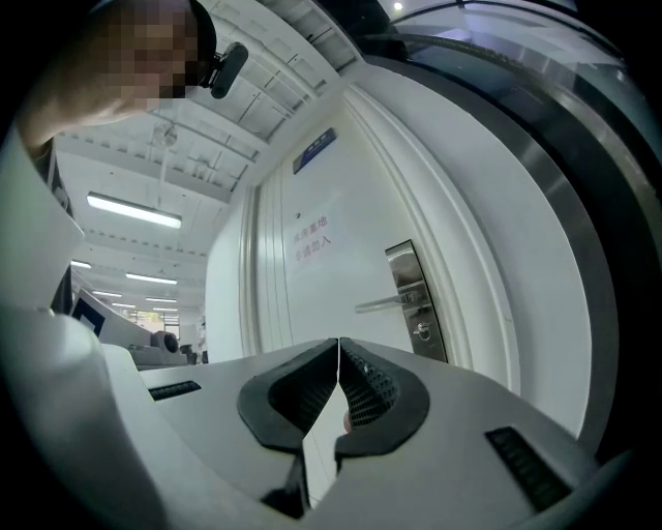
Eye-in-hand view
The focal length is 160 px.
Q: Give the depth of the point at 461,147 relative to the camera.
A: 255 mm
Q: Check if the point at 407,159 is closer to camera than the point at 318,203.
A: yep
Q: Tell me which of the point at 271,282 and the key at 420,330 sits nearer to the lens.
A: the key at 420,330
